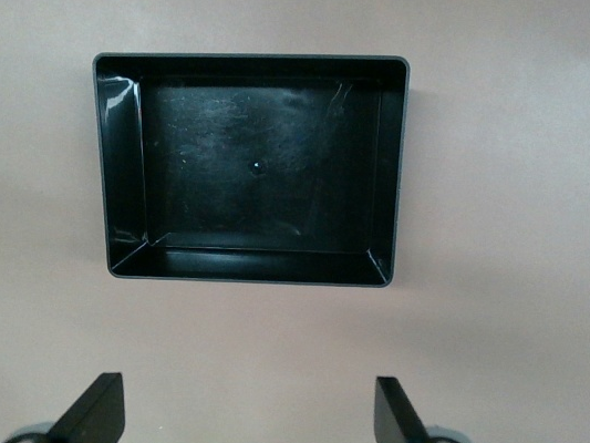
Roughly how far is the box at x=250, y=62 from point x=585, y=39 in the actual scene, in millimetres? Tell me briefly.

Somewhere around 386 millimeters.

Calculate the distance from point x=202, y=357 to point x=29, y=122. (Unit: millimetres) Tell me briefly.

approx 387 millimeters

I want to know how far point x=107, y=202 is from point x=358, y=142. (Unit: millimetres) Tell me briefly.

~303 millimeters

